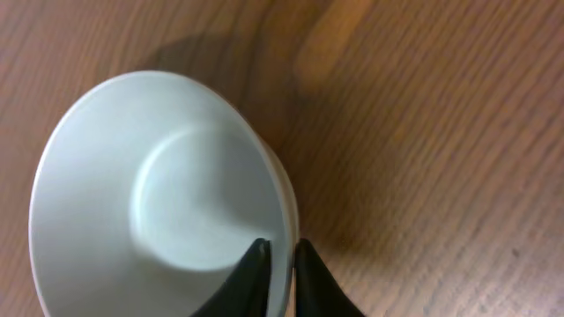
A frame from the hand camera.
The approach depth from the fingertips to the white bowl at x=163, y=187 is about 5.5 cm.
Measured left/right from the fingertips, the white bowl sits 6.0 cm left.
